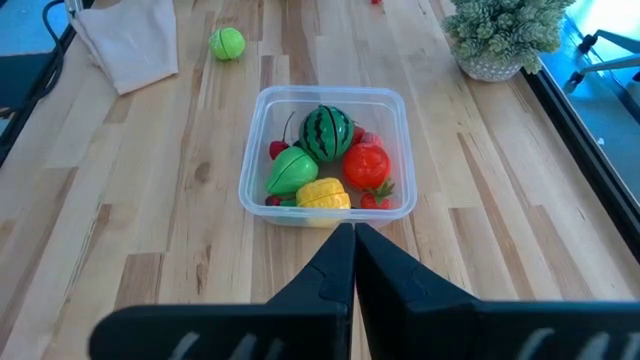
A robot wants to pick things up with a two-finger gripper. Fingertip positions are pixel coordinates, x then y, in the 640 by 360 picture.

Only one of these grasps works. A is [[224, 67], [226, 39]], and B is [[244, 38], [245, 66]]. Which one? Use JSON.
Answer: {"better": "A", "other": "slips"}

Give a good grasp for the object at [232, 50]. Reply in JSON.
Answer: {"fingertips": [[209, 55], [249, 46]]}

